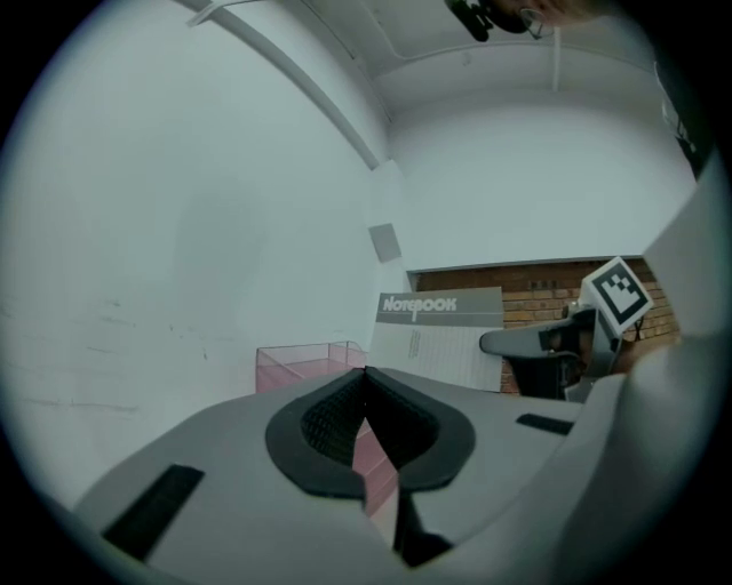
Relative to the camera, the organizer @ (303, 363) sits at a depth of 43.3 cm.
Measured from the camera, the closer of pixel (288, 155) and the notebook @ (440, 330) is the notebook @ (440, 330).
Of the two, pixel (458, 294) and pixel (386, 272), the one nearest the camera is pixel (458, 294).
